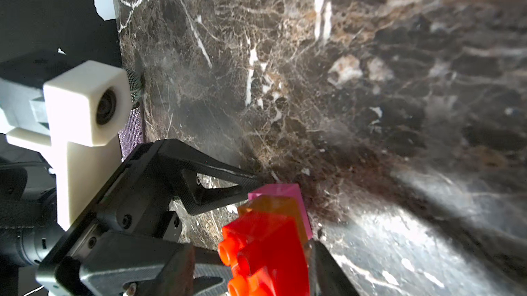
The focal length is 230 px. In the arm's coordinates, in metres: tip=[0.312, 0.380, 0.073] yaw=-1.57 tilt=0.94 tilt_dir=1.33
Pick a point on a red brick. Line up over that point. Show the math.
Red brick: pixel (267, 251)
Spot straight below the gripper: (271, 238)
Gap right in the picture ≈ 0.003 m
Gap up in the picture ≈ -0.002 m
Picture right, in the arm's axes = (cos(yaw), sin(yaw)) = (cos(-1.57), sin(-1.57)) = (0.001, -1.000)
Picture up, in the arm's axes = (-sin(yaw), cos(yaw)) = (1.000, 0.001)
Move = gap right × picture right + gap up × picture up = 0.003 × (0.001, -1.000) + (-0.002) × (1.000, 0.001) = (-0.002, -0.003) m
Target = tip + move = (0.312, 0.380) + (-0.002, -0.003) = (0.310, 0.377) m
Distance to move = √((-0.002)² + (-0.003)²) = 0.004 m
Lined up before moving (within 0.02 m)? 0.004 < 0.02, so yes
